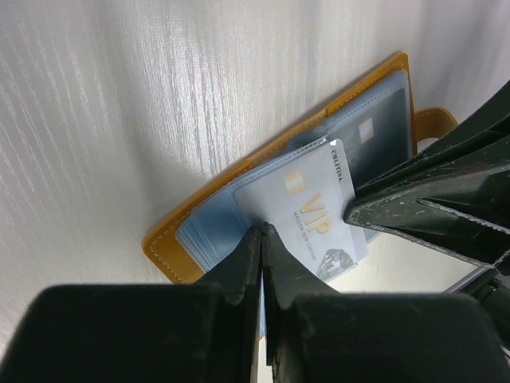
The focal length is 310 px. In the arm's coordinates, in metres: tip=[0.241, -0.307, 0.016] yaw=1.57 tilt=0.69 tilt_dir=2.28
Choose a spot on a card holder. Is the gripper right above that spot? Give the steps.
Card holder: pixel (431, 123)
Going straight down, the gripper lands at: (254, 226)
Error right in the image ≈ 0.119 m
Error up in the image ≈ 0.037 m
Image right, in the arm's axes = (cos(yaw), sin(yaw)) = (cos(1.57), sin(1.57)) = (0.001, 1.000)
Image up, in the arm's axes = (-sin(yaw), cos(yaw)) = (-1.000, 0.001)
Move = error right * image right + error up * image up = 0.119 * (0.001, 1.000) + 0.037 * (-1.000, 0.001) = (-0.037, 0.119) m
Target = tip + move = (0.241, -0.307) + (-0.037, 0.119) = (0.204, -0.188) m
Length of the move = sqrt((-0.037)^2 + 0.119^2) = 0.125 m
Lined up (within 0.02 m)? 0.125 >= 0.02, so no
